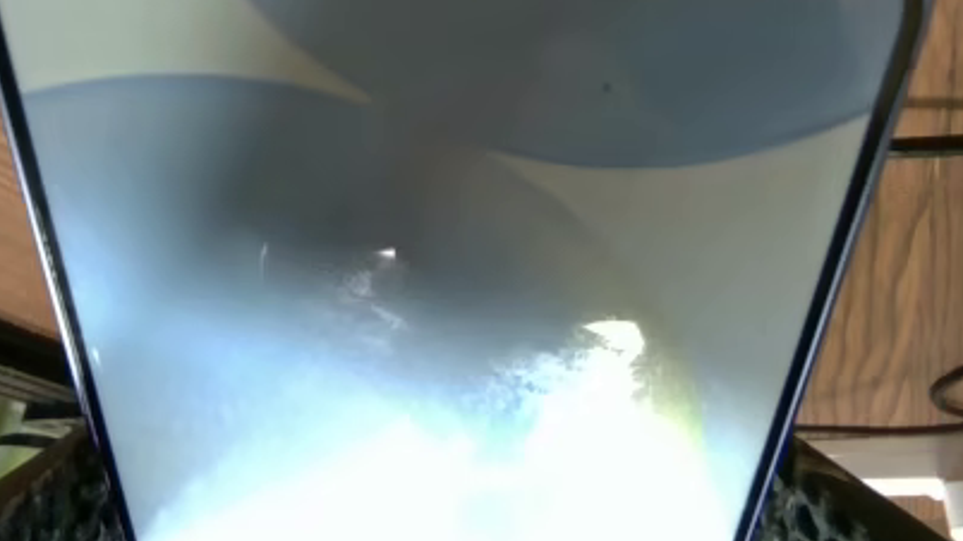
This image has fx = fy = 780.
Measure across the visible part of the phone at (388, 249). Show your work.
Real size ≈ 7.4 cm
Edges: (38, 243), (843, 258)
Size in pixels = √((843 - 38)² + (258 - 243)²) = 805 px
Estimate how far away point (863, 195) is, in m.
0.068
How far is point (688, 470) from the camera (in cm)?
8.4
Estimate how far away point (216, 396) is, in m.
0.080
